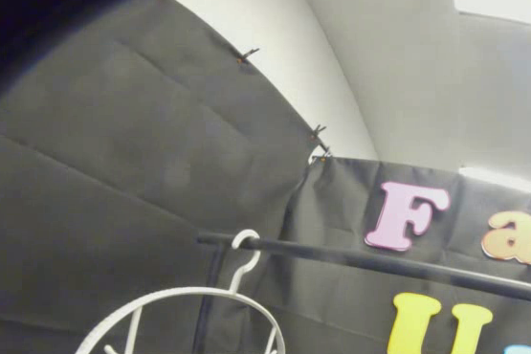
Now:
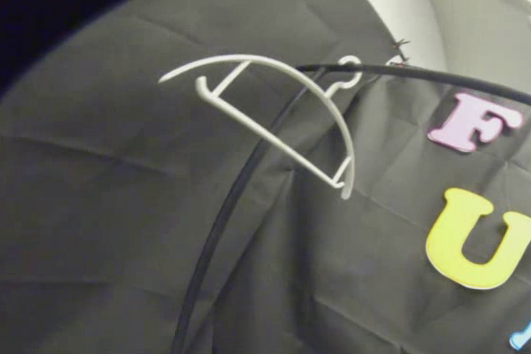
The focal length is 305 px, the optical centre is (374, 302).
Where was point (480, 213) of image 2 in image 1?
[430, 314]
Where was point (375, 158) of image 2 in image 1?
[321, 279]
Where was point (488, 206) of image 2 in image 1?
[436, 304]
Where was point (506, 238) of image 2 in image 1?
[459, 331]
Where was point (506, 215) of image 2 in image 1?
[454, 309]
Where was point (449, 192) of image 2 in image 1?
[397, 299]
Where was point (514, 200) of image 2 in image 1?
[458, 290]
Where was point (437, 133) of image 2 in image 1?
[373, 236]
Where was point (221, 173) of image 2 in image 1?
[181, 324]
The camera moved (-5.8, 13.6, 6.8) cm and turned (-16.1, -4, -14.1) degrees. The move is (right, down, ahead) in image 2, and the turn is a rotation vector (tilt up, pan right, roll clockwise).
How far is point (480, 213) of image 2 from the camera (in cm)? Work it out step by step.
In image 1: (430, 314)
Lens distortion: too large to triangulate
Depth by eye ≈ 87.8 cm
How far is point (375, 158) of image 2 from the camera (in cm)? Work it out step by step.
In image 1: (321, 279)
Lens distortion: too large to triangulate
Depth by eye ≈ 93.9 cm
